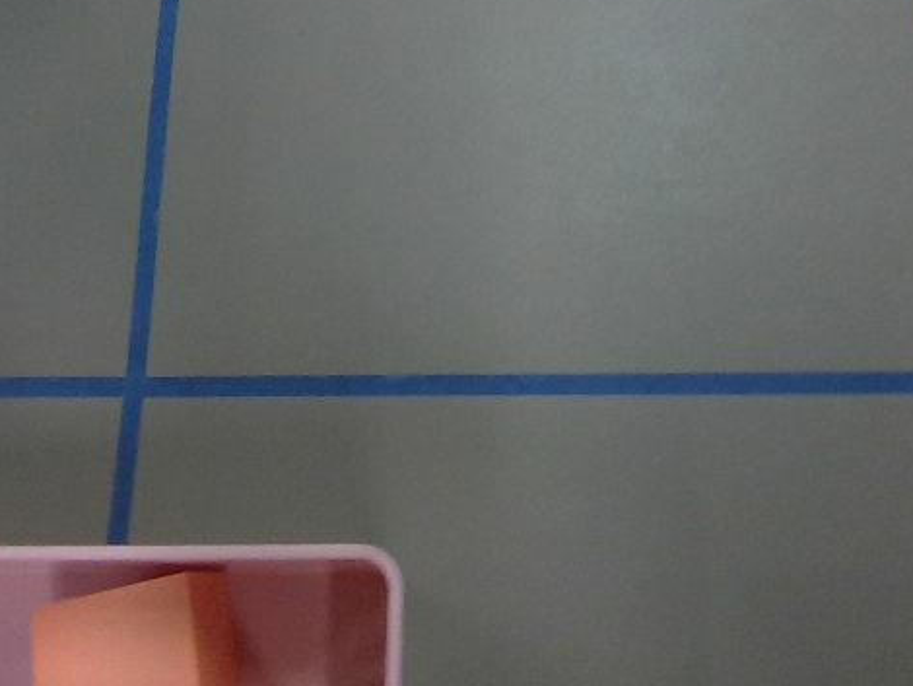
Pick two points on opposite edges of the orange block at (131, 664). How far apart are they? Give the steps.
Actual size ≈ 7.5 cm
Edge pixels: (36, 673), (235, 655)
Apparent size = √((235 - 36)² + (673 - 655)²) = 200 px
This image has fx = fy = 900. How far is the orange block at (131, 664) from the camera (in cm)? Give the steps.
Depth = focal length × actual size / apparent size = 900 × 7.5 / 200 = 33.8 cm
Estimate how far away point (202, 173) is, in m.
0.449
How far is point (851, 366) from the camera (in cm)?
39.5
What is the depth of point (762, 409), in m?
0.393
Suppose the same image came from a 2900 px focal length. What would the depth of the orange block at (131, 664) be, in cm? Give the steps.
Depth = focal length × actual size / apparent size = 2900 × 7.5 / 200 = 108.8 cm
